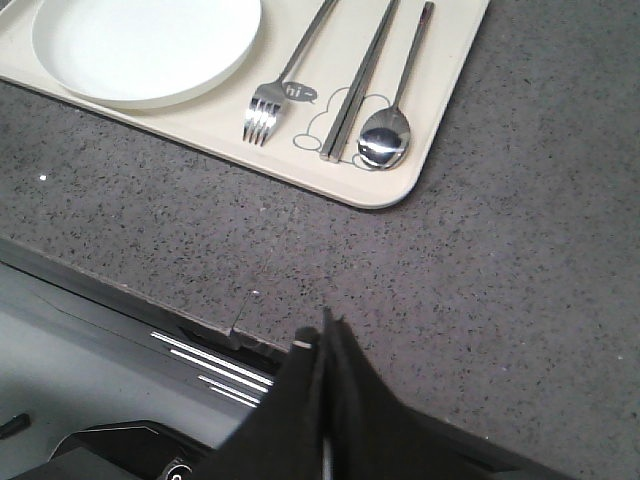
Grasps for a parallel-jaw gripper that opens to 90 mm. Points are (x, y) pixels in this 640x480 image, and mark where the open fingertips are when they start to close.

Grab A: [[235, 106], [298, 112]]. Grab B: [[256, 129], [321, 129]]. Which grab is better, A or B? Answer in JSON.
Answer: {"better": "A", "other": "slips"}

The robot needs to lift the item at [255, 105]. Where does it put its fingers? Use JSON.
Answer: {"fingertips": [[242, 101], [295, 118]]}

